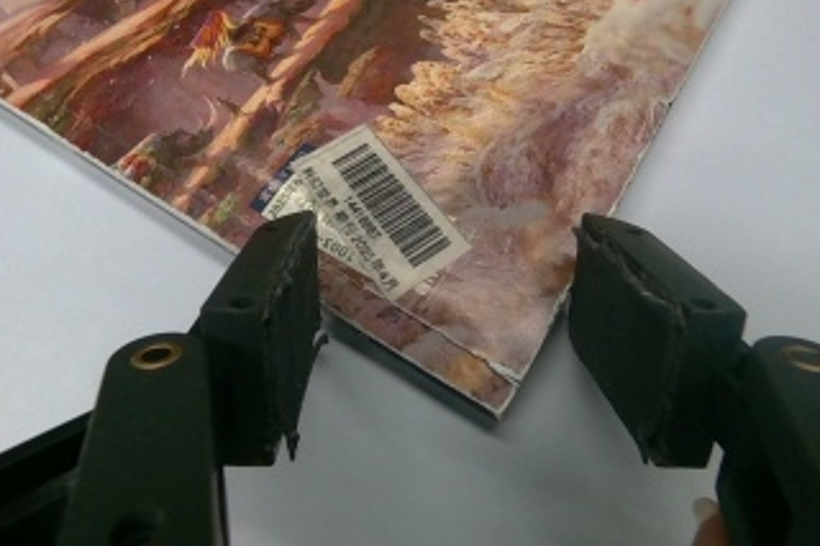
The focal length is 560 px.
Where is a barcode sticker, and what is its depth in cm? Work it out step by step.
Location: (385, 206)
Edge pixels: (343, 235), (413, 183)
Apparent span = sqrt((413 - 343)**2 + (235 - 183)**2) = 87 px
Physical span ~ 1.7 cm
Distance = focal length * physical span / apparent span = 560 * 1.7 / 87 = 10.9 cm
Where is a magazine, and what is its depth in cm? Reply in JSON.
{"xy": [372, 60], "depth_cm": 13.0}
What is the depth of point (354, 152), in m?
0.115
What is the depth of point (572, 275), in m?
0.100
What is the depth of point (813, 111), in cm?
12.8
